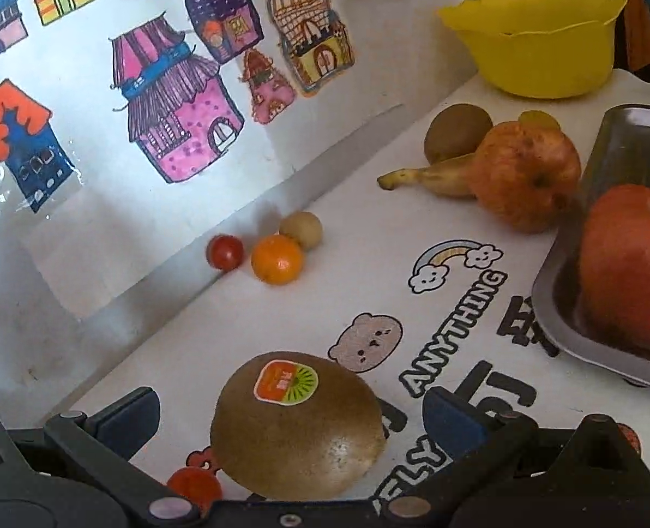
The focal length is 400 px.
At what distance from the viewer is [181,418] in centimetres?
19.6

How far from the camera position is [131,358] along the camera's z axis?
248 mm

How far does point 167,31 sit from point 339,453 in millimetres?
263

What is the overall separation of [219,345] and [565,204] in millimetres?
218

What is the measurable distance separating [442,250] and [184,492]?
18.9 cm

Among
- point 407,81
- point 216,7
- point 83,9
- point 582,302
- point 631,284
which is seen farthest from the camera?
point 407,81

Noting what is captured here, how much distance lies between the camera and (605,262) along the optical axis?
0.440 feet

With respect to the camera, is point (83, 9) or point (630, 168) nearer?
point (83, 9)

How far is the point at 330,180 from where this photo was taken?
13.80 inches

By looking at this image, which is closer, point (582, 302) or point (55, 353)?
point (582, 302)

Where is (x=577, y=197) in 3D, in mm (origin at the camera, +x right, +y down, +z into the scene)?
(154, -43, 212)

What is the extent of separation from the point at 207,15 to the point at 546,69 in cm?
30.6

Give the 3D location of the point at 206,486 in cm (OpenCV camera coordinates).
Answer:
(-4.6, 8.9, 14.0)

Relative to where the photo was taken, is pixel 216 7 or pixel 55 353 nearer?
pixel 55 353

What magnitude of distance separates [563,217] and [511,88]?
0.791ft

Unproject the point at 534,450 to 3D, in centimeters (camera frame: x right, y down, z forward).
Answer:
(4.7, 3.9, 7.4)

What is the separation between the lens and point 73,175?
209 mm

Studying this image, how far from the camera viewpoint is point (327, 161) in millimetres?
344

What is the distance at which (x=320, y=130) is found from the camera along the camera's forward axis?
330 millimetres

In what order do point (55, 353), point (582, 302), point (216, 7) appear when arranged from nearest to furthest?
point (582, 302)
point (55, 353)
point (216, 7)

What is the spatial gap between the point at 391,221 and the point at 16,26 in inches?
10.95

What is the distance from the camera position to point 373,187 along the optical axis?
0.325 meters

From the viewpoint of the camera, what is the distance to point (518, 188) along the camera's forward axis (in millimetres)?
196
